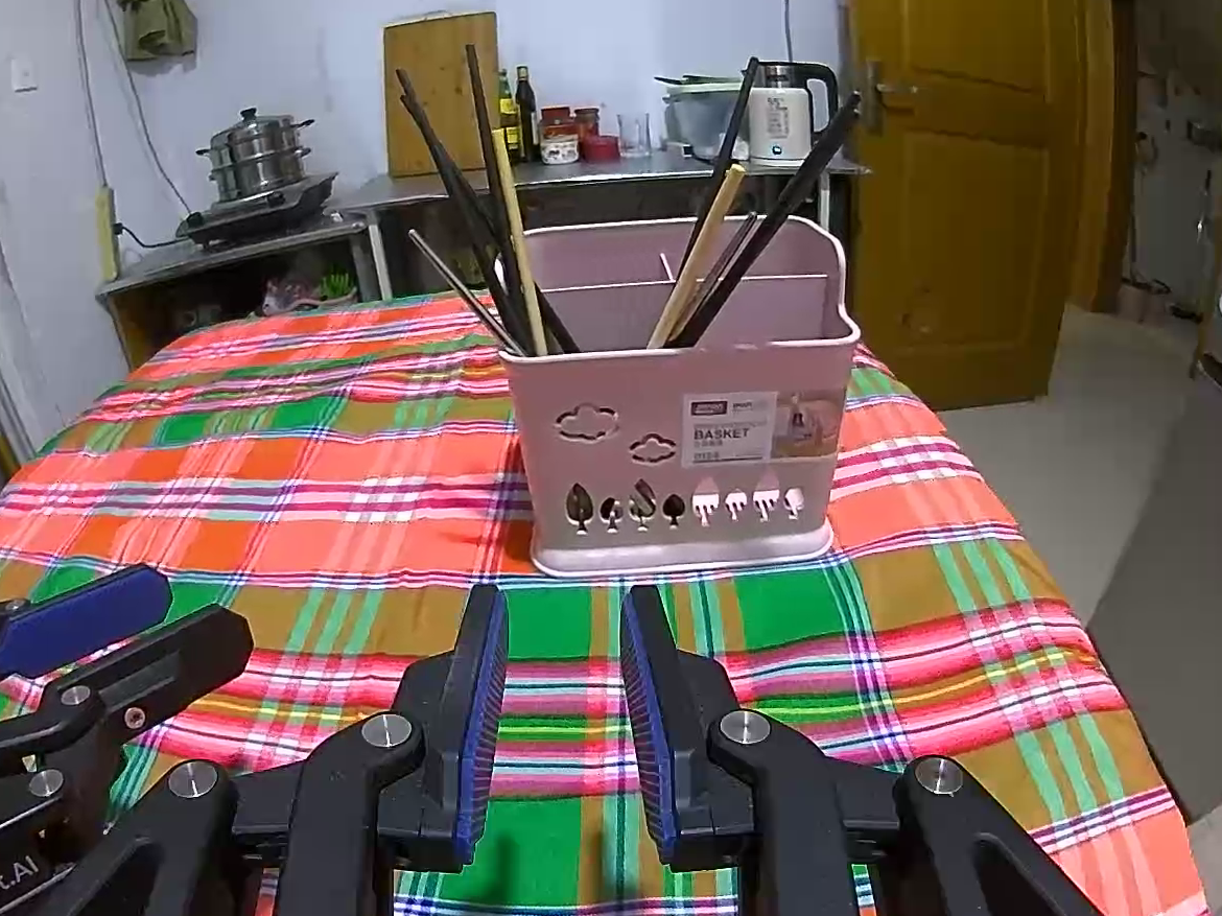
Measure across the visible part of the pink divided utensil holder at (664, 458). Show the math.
Real size ≈ 13.5 cm
Edge pixels: (514, 408), (847, 382)
Apparent size = √((847 - 514)² + (408 - 382)²) = 334 px
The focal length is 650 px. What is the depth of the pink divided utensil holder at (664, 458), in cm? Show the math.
Depth = focal length · real size / apparent size = 650 · 13.5 / 334 = 26.3 cm
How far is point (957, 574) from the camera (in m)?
0.249
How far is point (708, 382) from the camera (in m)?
0.242
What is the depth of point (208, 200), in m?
1.602
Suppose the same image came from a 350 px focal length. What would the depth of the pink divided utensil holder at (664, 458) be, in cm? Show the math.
Depth = focal length · real size / apparent size = 350 · 13.5 / 334 = 14.1 cm
